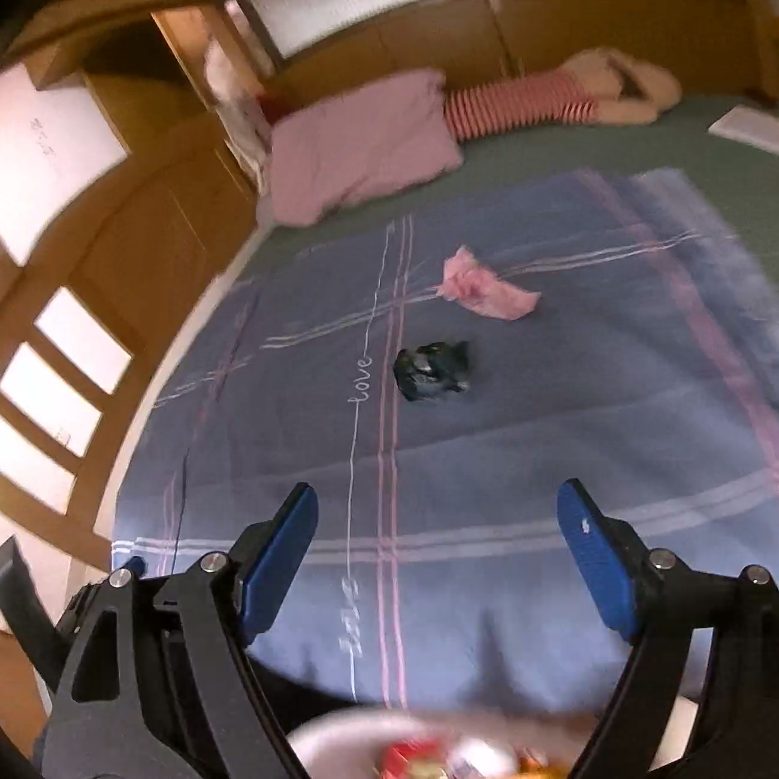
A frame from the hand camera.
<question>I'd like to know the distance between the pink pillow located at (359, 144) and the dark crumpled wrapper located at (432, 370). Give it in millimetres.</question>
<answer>743</answer>
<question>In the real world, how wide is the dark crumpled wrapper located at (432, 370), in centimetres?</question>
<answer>4.6</answer>
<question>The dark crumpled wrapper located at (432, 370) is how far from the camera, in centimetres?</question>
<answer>31.9</answer>
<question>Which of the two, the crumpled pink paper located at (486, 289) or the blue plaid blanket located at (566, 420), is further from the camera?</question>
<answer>crumpled pink paper</answer>
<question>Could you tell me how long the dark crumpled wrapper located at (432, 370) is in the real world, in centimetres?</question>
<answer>6.9</answer>
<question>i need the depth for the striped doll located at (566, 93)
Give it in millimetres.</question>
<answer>694</answer>
